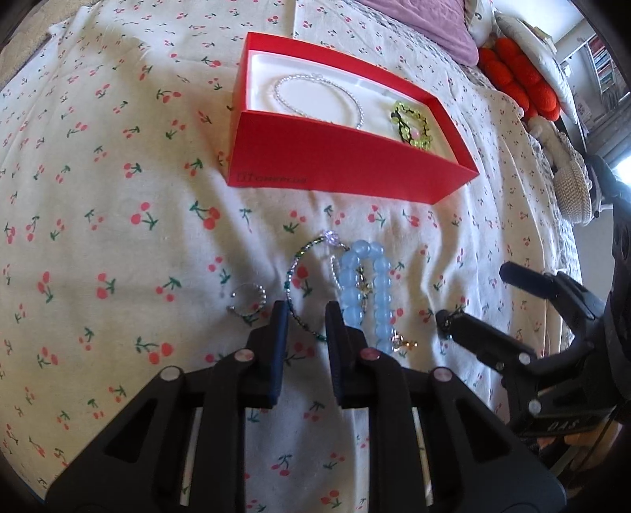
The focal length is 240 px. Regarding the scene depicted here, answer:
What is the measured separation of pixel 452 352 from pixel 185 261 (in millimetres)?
194

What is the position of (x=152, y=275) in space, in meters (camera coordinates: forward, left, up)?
(0.101, 0.075, -0.013)

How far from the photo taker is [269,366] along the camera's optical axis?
0.073m

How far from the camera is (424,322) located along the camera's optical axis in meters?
0.155

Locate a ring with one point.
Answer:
(248, 302)

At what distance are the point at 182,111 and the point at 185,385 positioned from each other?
144 millimetres

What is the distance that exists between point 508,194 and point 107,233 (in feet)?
1.565

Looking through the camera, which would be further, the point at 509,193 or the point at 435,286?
the point at 509,193

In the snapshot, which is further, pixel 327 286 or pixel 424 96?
pixel 424 96

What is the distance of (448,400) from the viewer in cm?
5.0

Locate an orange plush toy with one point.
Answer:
[524, 79]

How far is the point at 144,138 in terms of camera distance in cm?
11.4

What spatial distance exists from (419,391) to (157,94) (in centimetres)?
20.3

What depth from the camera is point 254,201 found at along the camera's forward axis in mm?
136

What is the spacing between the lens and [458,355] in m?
0.151

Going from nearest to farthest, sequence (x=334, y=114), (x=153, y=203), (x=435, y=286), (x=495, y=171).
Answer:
(x=153, y=203)
(x=334, y=114)
(x=435, y=286)
(x=495, y=171)

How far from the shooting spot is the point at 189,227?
4.54 inches

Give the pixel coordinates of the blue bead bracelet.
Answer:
[364,287]

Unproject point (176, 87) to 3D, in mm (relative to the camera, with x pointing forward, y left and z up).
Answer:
(118, 85, 107)

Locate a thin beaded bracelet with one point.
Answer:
[303, 268]

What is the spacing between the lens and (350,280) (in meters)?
0.142
